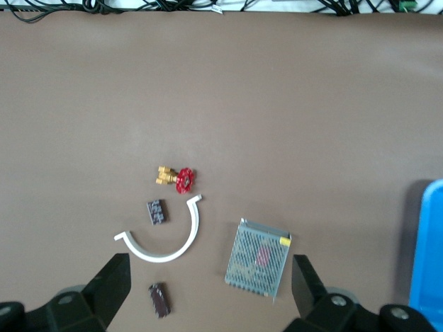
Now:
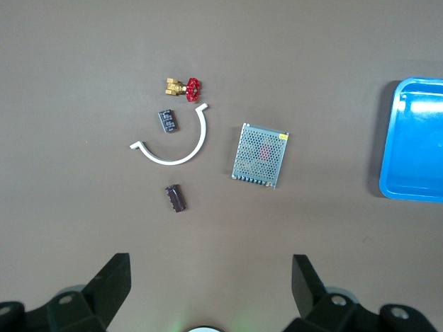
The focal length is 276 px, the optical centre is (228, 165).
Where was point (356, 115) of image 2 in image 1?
[375, 217]
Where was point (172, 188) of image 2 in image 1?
[157, 288]
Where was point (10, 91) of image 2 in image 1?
[4, 169]
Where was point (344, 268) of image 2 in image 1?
out of view
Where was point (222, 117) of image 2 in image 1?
[218, 210]
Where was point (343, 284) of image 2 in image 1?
out of view
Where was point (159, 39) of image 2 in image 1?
[154, 124]
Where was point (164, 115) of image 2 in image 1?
[153, 206]
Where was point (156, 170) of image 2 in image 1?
[142, 265]
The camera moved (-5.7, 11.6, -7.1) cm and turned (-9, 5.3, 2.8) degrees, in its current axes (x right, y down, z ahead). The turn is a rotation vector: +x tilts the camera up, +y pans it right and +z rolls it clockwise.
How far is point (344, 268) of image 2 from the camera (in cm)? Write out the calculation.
In image 1: out of view, so can't triangulate
Depth by eye ≈ 67.0 cm
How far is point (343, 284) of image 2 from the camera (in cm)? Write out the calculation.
In image 1: out of view, so can't triangulate
Depth by eye ≈ 67.6 cm
